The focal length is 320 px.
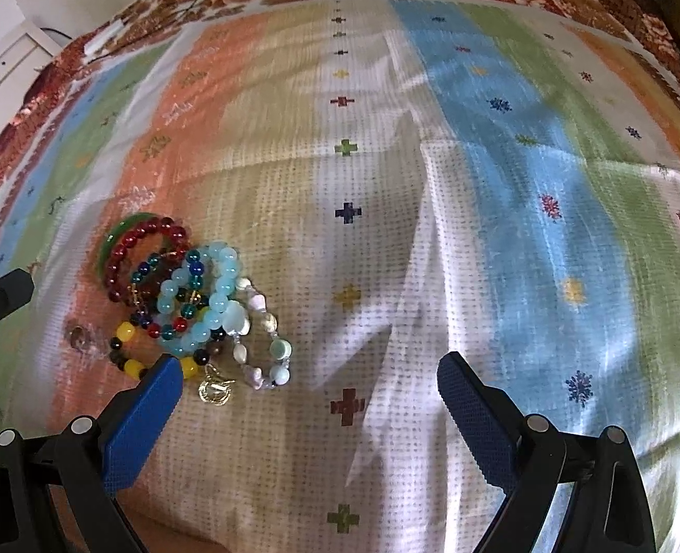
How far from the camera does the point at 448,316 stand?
0.162 m

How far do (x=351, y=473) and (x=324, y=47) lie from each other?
1.325ft

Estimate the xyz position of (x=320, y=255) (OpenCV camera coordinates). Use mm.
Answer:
(-11, -12, 189)

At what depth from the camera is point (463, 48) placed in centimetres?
28.3

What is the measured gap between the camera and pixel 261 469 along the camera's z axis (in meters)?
0.141

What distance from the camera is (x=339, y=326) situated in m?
0.169

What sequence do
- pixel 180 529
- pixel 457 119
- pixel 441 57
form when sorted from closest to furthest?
pixel 180 529, pixel 457 119, pixel 441 57

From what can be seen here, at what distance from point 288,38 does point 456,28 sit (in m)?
0.229

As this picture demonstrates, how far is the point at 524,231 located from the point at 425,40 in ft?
0.914

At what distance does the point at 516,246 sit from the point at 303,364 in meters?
0.143

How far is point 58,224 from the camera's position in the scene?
243mm

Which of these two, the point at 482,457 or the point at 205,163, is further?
the point at 205,163

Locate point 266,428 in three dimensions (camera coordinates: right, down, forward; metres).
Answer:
(-0.037, 0.080, 0.151)

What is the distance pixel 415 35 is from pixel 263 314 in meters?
0.368

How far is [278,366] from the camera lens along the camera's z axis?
0.537 ft

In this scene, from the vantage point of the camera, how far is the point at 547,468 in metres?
0.052

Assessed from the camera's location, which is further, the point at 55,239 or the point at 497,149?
the point at 55,239

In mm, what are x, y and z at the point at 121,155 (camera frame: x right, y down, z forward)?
(-243, -137, 277)

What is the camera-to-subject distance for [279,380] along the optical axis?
6.31 inches

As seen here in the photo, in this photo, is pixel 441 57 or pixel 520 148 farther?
pixel 441 57

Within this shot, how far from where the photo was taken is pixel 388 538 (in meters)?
0.112

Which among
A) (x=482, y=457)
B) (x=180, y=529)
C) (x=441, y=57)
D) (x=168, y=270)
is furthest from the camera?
(x=441, y=57)

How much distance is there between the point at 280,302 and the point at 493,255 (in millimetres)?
128
